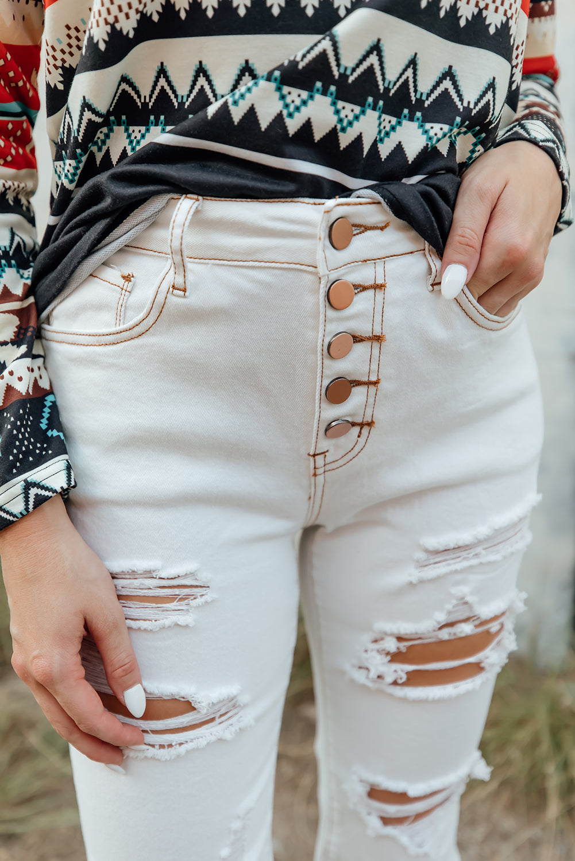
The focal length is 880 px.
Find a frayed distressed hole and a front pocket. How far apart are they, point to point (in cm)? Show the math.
Frayed distressed hole: pixel (439, 652), depth: about 68.4 cm
Front pocket: pixel (112, 301), depth: about 56.7 cm
Offset across the image: about 34.6 cm
Depth offset = 68.4 - 56.7 = 11.7 cm
Distance = sqrt(offset across the image^2 + depth offset^2) = sqrt(34.6^2 + 11.7^2) = 36.5 cm
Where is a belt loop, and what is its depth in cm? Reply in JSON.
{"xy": [178, 242], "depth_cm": 54.3}
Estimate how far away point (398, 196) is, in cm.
56.1
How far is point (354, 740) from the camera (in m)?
0.731
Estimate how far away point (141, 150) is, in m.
0.558
